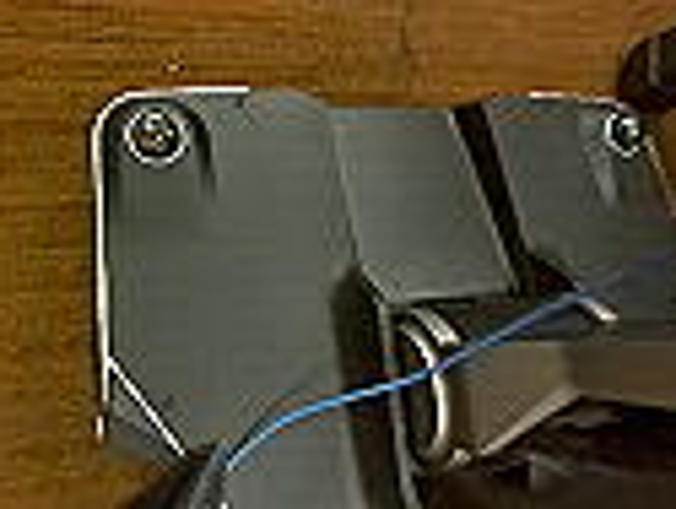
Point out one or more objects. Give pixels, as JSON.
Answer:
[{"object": "thin blue cable", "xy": [381, 392]}]

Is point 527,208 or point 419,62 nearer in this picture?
point 527,208

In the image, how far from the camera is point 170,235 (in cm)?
41.8

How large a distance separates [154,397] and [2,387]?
0.36m

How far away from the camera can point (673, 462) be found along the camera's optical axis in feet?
0.83

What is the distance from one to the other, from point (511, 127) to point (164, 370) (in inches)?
18.07

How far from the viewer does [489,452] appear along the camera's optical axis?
13.30 inches

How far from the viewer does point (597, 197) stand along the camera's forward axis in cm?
59.7

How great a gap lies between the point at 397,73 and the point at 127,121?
19.56 inches

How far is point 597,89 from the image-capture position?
976 millimetres

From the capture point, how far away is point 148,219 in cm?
41.5

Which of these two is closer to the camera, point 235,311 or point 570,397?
point 570,397

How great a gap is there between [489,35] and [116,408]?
2.826 ft

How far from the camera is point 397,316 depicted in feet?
1.31

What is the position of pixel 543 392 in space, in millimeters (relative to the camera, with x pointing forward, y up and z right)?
(300, -81, 120)

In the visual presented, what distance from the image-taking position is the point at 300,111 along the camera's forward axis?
1.611 ft

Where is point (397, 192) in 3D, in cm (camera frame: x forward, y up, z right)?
(54.4, 6.8, 6.4)

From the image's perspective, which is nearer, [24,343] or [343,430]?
[343,430]
